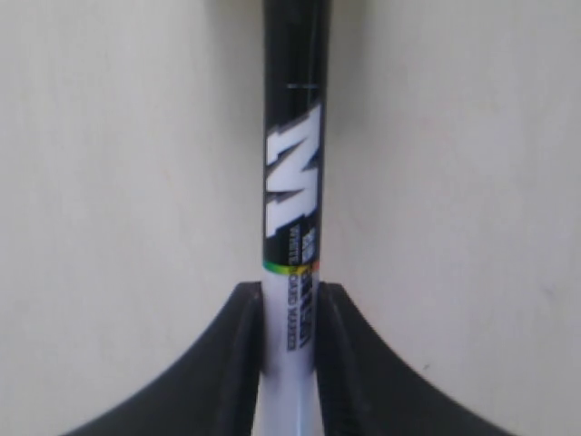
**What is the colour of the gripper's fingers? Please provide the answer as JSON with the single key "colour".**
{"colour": "black"}

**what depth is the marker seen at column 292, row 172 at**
9.7 cm

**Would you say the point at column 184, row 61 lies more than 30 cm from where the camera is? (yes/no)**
no

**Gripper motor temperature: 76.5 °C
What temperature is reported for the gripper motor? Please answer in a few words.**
76.5 °C

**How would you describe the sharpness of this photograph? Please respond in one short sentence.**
The photograph is somewhat blurry.

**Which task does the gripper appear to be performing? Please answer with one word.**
Grasping

